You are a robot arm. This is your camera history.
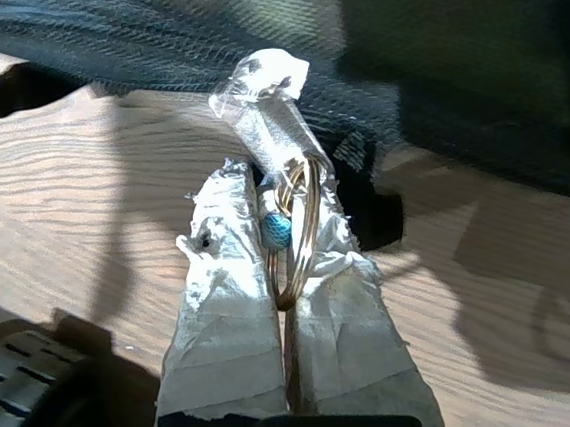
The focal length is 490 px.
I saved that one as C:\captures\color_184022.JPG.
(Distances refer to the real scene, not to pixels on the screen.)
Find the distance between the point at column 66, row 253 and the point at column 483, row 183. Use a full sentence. As the crow flies, the point at column 66, row 253 to the point at column 483, row 183 is 0.280 m.
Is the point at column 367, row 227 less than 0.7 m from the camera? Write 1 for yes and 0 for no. 1
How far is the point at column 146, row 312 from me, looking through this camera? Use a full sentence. Seen from the camera, the point at column 146, row 312 lies at a depth of 0.353 m.
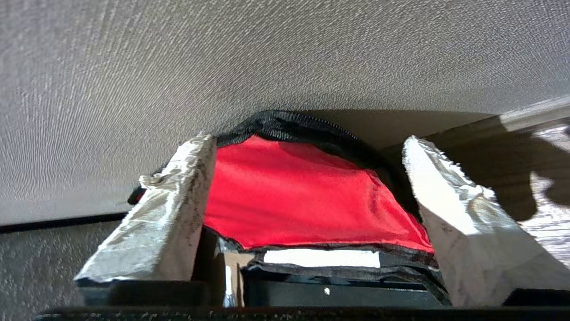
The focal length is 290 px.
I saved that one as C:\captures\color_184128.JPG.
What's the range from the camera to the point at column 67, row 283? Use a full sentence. The point at column 67, row 283 sits 0.537 m from the camera.
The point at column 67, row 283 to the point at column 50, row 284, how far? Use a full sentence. From the point at column 67, row 283 to the point at column 50, row 284 it is 0.024 m.
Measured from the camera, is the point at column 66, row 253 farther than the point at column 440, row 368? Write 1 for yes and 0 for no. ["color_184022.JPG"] 1
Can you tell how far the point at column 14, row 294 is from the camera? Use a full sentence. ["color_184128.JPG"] The point at column 14, row 294 sits 0.487 m from the camera.
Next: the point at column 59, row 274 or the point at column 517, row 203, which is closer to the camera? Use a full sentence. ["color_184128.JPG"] Checking the point at column 59, row 274 against the point at column 517, row 203, the one with less depth is the point at column 517, row 203.
